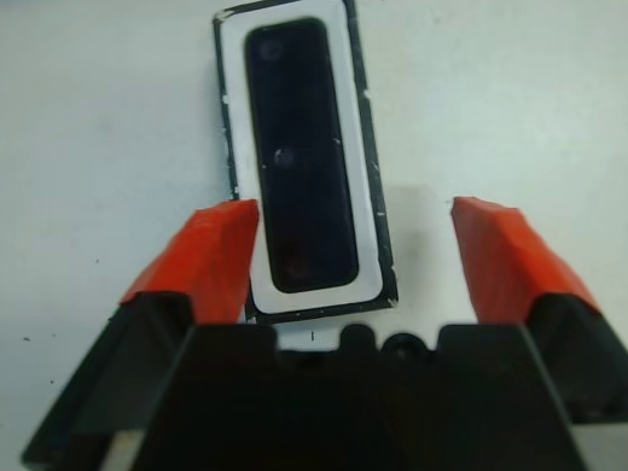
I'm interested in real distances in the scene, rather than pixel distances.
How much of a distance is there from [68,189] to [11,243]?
0.105 ft

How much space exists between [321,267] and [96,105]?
11.5 centimetres

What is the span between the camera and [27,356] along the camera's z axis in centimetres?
15.1

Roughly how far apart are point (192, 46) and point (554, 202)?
0.151m

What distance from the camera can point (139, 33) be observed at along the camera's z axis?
0.152 m

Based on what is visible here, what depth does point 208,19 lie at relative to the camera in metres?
0.148

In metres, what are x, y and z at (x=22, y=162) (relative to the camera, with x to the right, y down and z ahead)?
(-0.117, -0.029, 0.157)

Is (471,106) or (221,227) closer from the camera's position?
(221,227)

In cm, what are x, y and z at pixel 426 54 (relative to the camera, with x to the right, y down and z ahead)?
(4.3, -6.9, 13.5)

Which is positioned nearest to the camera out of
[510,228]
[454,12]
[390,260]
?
[510,228]

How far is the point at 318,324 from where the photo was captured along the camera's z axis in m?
0.133

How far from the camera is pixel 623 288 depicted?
0.117m

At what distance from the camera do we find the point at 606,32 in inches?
4.89

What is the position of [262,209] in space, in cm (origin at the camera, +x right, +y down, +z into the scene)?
(-1.6, -0.8, 11.8)

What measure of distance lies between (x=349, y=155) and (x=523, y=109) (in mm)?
71

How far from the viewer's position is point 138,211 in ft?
0.483

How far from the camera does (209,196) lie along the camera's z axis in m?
0.143

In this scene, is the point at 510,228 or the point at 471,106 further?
the point at 471,106

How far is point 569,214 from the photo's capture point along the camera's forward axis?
0.122 meters

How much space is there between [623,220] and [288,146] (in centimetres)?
12.2

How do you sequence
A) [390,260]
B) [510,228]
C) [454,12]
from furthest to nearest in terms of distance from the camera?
1. [454,12]
2. [390,260]
3. [510,228]
